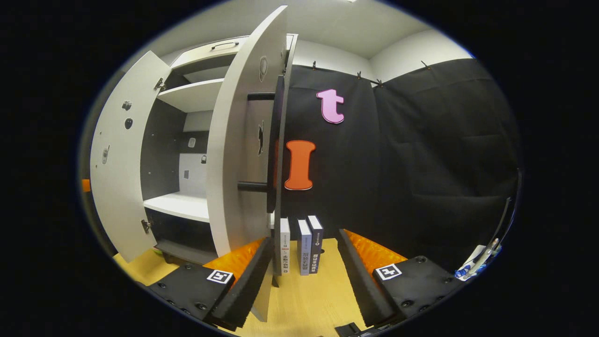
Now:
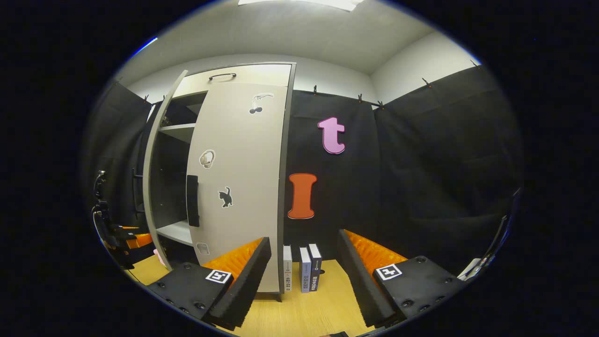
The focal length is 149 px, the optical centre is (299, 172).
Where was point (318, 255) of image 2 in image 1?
[319, 227]
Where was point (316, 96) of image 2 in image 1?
[315, 70]
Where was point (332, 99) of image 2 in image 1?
[331, 74]
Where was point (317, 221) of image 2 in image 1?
[316, 192]
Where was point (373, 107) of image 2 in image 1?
[372, 85]
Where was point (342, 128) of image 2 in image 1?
[341, 99]
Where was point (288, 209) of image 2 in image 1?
[285, 179]
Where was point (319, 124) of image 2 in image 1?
[318, 94]
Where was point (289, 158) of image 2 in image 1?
[288, 125]
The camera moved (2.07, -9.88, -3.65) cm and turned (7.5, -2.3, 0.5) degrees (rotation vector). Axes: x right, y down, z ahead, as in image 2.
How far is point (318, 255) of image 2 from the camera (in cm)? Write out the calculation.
Match in image 1: (319, 227)
Lens distortion: too large to triangulate
Depth ≈ 53.4 cm
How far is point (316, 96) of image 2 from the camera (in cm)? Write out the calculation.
Match in image 1: (315, 70)
Lens distortion: too large to triangulate
Depth ≈ 106.0 cm
